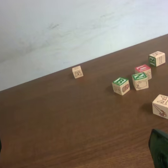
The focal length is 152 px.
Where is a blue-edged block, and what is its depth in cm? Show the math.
Position in the image: (165, 107)
Opposite edges: (161, 116), (167, 96)
Size in pixels = sqrt((167 - 161)^2 + (116 - 96)^2) = 21 px
Actual size ≈ 4.0 cm
Distance from the camera = focal length * actual size / size in pixels = 152 * 4.0 / 21 = 29.0 cm
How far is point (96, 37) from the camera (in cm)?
58.2
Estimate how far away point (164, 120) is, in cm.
27.7
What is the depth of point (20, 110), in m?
0.476
